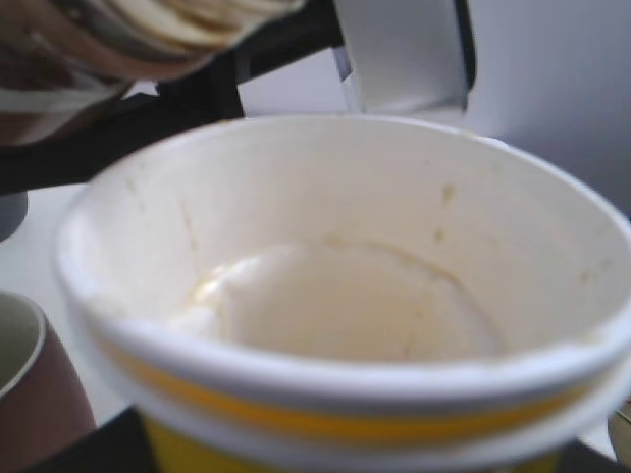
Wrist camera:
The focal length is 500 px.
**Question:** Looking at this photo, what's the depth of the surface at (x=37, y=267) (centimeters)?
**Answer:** That's 36.3 cm.

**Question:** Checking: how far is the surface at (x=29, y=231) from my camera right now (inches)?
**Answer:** Somewhere near 15.8 in.

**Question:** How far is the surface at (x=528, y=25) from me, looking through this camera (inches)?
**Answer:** 21.9 in.

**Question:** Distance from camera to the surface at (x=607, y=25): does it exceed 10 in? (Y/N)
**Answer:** Y

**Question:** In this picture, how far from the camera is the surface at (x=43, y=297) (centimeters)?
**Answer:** It's roughly 33.6 cm from the lens.

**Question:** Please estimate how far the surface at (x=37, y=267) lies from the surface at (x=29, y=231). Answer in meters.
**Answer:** Roughly 0.054 m.

